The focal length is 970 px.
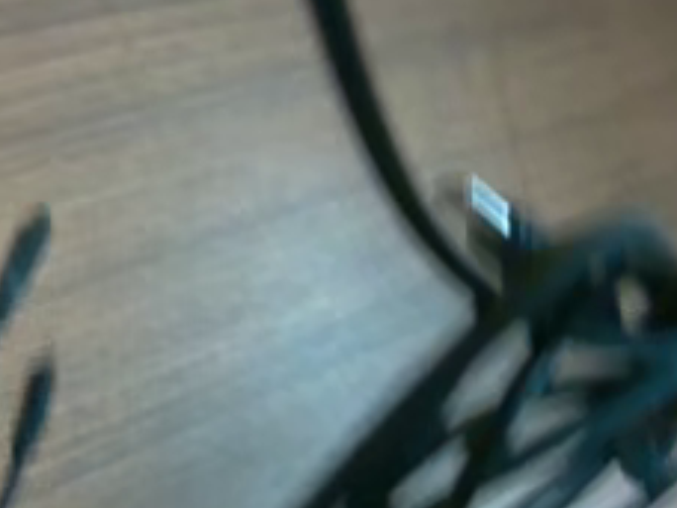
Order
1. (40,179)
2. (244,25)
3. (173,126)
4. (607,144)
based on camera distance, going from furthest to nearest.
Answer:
(607,144) > (244,25) > (173,126) > (40,179)

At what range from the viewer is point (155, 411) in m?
0.384

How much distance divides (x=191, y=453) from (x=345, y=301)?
10.5cm

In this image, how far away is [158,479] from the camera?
0.379 meters

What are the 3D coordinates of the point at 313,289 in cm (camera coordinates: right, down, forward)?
(-1.2, 1.7, 44.0)

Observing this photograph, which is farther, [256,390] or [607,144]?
[607,144]

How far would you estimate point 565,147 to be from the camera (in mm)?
556

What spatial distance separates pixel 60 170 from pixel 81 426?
0.332 ft

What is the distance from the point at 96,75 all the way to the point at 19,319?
0.106 metres

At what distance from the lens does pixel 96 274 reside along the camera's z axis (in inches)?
14.93

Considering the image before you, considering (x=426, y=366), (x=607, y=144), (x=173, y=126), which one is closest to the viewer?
(x=173, y=126)

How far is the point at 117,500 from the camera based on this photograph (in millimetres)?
367

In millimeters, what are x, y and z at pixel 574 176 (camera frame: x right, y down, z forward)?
(129, -41, 556)

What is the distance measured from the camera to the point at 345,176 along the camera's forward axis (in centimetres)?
46.1

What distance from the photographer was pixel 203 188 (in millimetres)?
415

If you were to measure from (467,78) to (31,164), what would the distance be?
243 millimetres

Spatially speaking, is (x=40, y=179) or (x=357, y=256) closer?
(x=40, y=179)

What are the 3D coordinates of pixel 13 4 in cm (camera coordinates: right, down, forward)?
(-12.8, -9.8, 37.9)

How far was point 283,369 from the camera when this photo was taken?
0.423m

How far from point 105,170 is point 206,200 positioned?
4.7cm

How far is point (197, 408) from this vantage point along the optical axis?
395 mm

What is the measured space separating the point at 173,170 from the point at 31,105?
6.4 cm
